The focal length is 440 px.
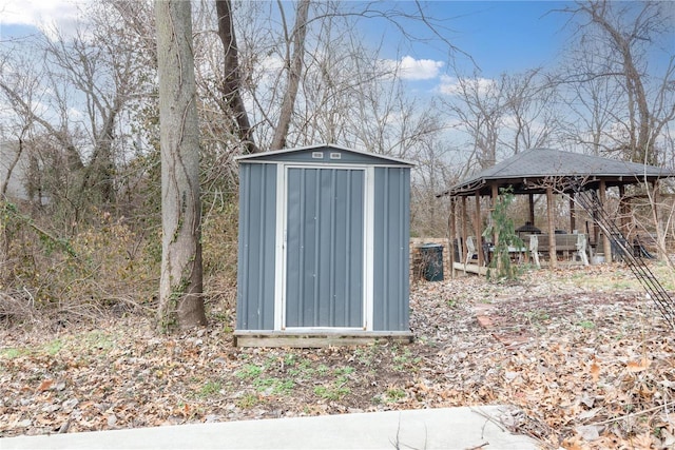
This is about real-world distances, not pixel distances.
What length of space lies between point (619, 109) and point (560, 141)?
2.21 m

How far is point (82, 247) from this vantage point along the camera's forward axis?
6.52m

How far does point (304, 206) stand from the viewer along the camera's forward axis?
14.7 feet

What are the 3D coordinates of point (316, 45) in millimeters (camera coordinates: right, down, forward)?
(-447, -3899, 9484)

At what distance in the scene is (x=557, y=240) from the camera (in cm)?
1055

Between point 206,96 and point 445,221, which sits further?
point 445,221

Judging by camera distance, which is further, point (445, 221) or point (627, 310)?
point (445, 221)

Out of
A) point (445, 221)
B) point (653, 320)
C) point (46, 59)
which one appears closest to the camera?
point (653, 320)

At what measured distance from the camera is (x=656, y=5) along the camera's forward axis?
1469 cm

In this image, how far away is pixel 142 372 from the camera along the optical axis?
12.6 feet

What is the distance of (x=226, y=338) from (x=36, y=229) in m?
3.29

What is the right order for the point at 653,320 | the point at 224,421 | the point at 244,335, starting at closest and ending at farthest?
1. the point at 224,421
2. the point at 653,320
3. the point at 244,335

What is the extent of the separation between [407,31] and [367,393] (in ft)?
17.1

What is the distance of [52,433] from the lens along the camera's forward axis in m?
2.64

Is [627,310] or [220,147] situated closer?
[627,310]

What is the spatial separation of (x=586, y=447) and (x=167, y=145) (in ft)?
15.7

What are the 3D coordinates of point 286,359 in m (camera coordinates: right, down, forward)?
(-0.48, 1.28, 4.12)

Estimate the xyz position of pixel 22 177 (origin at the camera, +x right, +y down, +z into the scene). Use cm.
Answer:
(-827, -125, 1145)

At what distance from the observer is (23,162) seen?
37.0 ft

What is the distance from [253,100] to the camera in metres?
8.95

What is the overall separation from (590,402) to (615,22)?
686 inches

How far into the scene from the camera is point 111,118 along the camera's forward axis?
1204 cm

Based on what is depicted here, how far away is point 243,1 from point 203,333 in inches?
281
